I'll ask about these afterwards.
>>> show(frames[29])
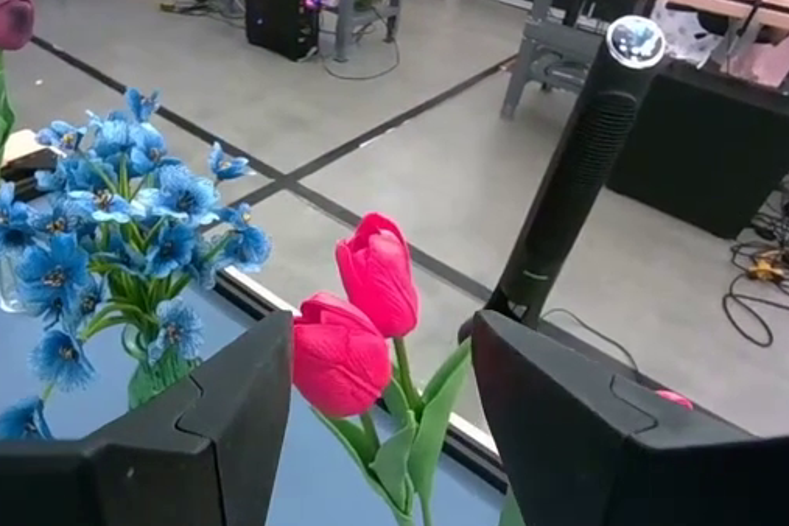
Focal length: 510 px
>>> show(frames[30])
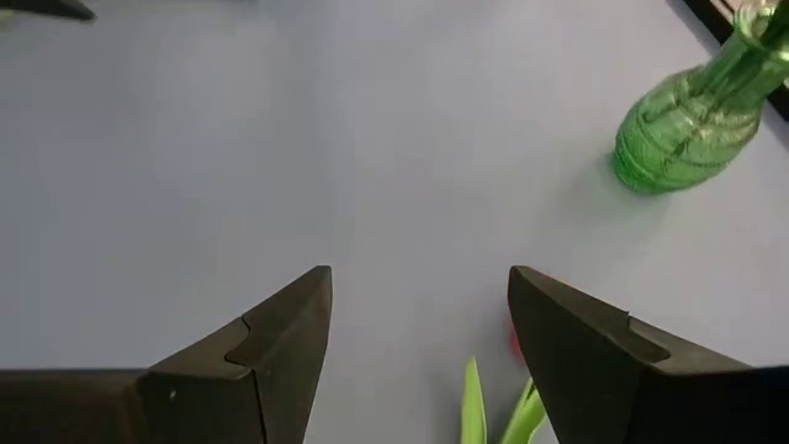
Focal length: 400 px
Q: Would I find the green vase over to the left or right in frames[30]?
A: right
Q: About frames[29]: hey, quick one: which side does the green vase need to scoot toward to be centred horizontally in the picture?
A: right
